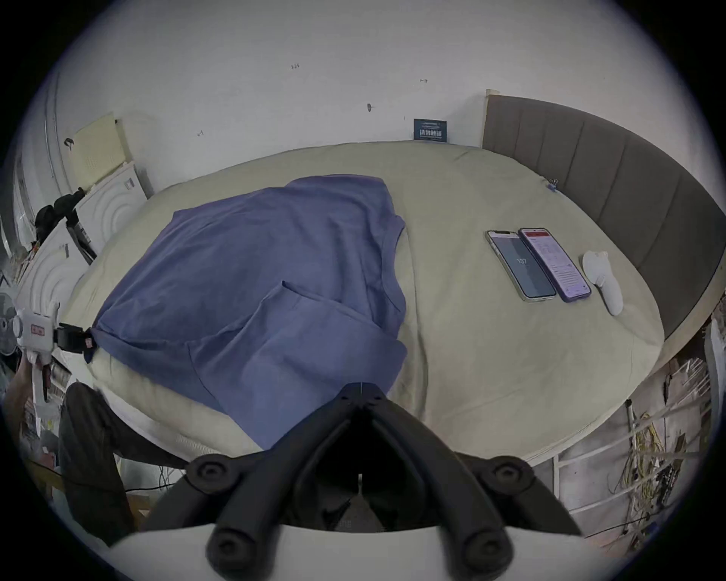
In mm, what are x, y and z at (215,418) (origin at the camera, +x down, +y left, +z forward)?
(135, 155, 165)

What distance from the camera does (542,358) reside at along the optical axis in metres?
0.177

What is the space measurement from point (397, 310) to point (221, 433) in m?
0.232

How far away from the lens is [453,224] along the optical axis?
0.336 m

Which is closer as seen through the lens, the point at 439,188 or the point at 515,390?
the point at 515,390

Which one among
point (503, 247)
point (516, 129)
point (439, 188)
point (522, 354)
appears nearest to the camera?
point (522, 354)

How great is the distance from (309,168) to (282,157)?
1.149ft

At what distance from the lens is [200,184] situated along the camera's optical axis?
76.8 cm

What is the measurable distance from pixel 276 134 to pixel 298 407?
1236 millimetres

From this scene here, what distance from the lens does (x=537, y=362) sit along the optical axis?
0.574 feet

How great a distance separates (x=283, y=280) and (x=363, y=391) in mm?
202

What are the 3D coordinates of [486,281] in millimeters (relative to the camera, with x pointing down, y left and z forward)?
(-12, -162, 251)

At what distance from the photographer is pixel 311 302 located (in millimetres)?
221

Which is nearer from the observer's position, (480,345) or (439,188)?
(480,345)

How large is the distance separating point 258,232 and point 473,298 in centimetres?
34.3

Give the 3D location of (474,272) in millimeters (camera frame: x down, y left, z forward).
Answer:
(-25, -150, 264)

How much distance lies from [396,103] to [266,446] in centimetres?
126.2

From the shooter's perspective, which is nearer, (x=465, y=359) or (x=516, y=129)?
(x=465, y=359)

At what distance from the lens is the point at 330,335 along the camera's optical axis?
0.643 ft

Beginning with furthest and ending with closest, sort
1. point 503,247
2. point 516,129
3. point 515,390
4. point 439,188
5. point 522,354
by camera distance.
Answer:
point 516,129
point 439,188
point 503,247
point 522,354
point 515,390

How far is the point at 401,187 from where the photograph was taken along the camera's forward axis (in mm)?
445

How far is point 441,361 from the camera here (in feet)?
0.632

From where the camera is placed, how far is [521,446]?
0.409ft
